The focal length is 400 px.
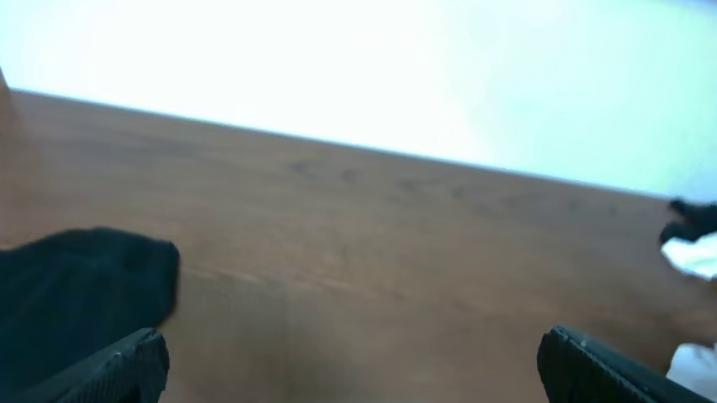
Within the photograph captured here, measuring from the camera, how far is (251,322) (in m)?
0.449

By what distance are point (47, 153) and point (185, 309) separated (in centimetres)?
36.7

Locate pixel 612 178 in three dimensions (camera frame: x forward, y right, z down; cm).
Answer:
(82.4, 52.7, -4.8)

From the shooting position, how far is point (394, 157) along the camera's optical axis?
0.773m

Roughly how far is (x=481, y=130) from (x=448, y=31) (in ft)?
0.651

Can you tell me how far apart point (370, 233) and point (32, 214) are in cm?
44.8

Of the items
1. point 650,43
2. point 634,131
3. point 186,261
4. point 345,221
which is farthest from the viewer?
point 634,131

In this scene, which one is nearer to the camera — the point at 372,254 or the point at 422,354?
the point at 422,354

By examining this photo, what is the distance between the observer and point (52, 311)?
363 millimetres

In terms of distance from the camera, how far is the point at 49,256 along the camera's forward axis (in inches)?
15.88

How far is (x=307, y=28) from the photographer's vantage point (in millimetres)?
638

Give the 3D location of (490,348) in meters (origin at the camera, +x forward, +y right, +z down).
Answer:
(0.488, 0.162, 0.181)

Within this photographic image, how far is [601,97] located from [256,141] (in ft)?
2.045

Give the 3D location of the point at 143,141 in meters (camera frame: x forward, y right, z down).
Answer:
(0.657, -0.358, -0.100)

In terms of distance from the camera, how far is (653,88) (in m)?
0.699

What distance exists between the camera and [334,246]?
22.20 inches

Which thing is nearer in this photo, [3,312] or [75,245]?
[3,312]

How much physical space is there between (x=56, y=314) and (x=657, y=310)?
30.45 inches

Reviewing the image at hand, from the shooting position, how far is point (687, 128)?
2.454ft

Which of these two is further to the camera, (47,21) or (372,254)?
(47,21)

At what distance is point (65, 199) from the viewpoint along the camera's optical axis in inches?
20.96

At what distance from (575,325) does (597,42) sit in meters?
0.453

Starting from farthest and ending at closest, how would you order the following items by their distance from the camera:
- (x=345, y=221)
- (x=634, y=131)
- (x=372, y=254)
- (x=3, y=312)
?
1. (x=634, y=131)
2. (x=345, y=221)
3. (x=372, y=254)
4. (x=3, y=312)
